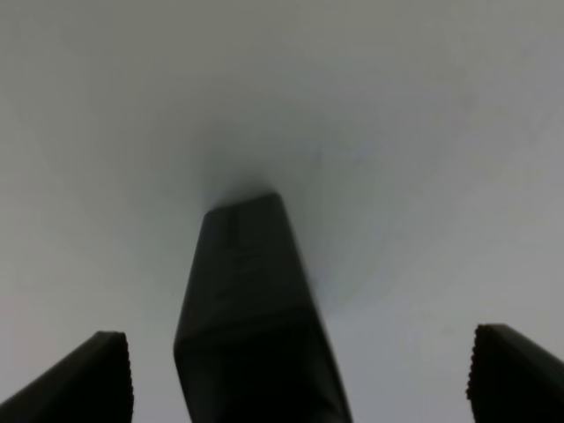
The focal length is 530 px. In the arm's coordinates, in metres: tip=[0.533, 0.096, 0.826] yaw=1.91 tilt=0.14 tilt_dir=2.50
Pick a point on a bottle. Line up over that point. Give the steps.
Bottle: pixel (251, 309)
Going straight down, the gripper lands at: (300, 344)
Error right in the image ≈ -0.011 m
Error up in the image ≈ 0.005 m
Image right, in the arm's axes = (cos(yaw), sin(yaw)) = (cos(1.91), sin(1.91)) = (-0.333, 0.943)
Image up, in the arm's axes = (-sin(yaw), cos(yaw)) = (-0.943, -0.333)
Move = error right × image right + error up × image up = -0.011 × (-0.333, 0.943) + 0.005 × (-0.943, -0.333) = (-0.001, -0.012) m
Target = tip + move = (0.533, 0.096) + (-0.001, -0.012) = (0.532, 0.084) m
Length of the move = √((-0.001)² + (-0.012)²) = 0.012 m
Already lined up (within 0.02 m)? 0.012 < 0.02, so yes
